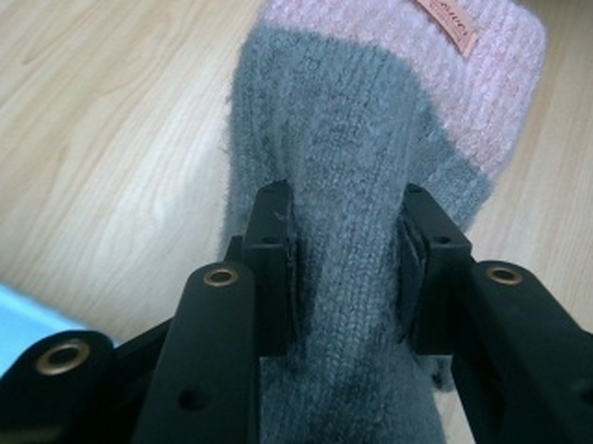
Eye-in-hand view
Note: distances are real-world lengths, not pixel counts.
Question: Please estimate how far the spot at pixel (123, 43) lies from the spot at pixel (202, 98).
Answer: 7.4 cm.

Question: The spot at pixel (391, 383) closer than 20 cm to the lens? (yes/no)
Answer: Yes.

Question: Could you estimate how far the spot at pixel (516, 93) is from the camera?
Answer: 9.8 cm.

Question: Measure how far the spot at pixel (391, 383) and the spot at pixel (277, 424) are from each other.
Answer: 2.6 cm.

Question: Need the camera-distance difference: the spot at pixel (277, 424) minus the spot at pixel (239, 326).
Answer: 2.3 cm.

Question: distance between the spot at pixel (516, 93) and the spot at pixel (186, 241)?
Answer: 18.9 cm.

